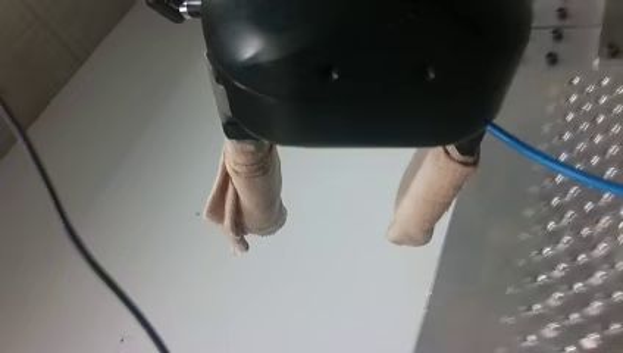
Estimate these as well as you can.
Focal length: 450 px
Next: the spot at <60, 300> or the spot at <347, 253>, which is closer to the camera?

the spot at <347, 253>

Next: the spot at <519, 315> or the spot at <127, 278>, which is closer to the camera?

the spot at <519, 315>

Next: the spot at <550, 311> or the spot at <138, 100>, which is closer to the camera?

the spot at <550, 311>

Compute the depth of the spot at <128, 281> in camera coordinates. Report lengths in cm.

39.7 cm

how far away is the spot at <347, 253> from the spot at <138, 100>
Report lengths in cm.

38.6 cm

